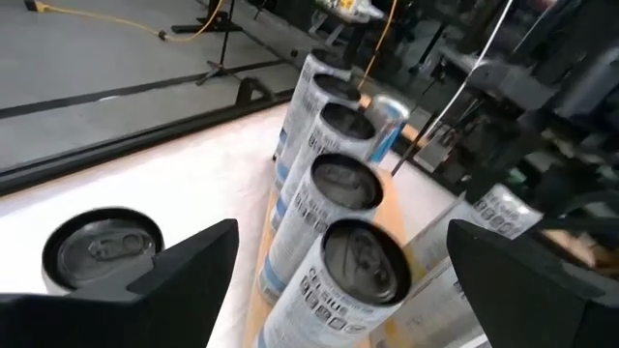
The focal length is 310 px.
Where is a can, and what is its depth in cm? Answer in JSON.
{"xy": [349, 288], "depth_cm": 15.7}
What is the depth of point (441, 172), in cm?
66.4
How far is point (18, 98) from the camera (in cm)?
149.8
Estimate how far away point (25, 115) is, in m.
1.441
